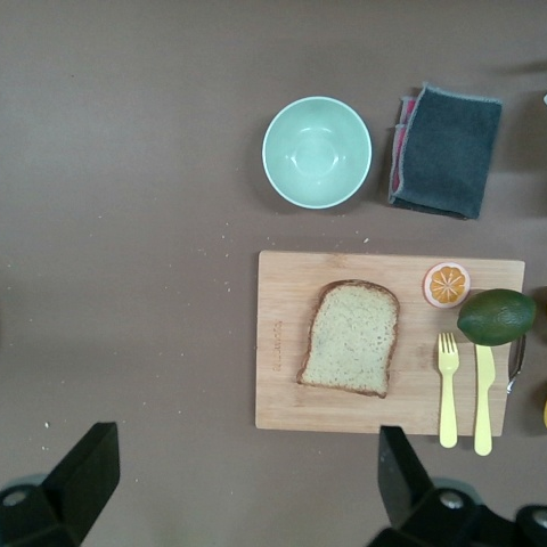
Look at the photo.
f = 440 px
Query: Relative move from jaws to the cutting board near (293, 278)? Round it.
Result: The cutting board near (293, 278) is 3 cm to the right, 1 cm up and 39 cm forward.
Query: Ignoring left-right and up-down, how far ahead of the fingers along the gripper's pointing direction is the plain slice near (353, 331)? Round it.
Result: Something like 38 cm.
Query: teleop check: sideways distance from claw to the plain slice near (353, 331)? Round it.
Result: Something like 10 cm to the right.
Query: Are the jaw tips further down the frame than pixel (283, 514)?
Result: No.
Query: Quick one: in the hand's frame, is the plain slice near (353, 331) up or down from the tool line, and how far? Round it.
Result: The TCP, moving up or down in gripper coordinates to center on the plain slice near (353, 331), needs to go 5 cm down.
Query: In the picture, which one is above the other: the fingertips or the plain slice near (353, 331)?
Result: The plain slice near (353, 331) appears above the fingertips in the picture.
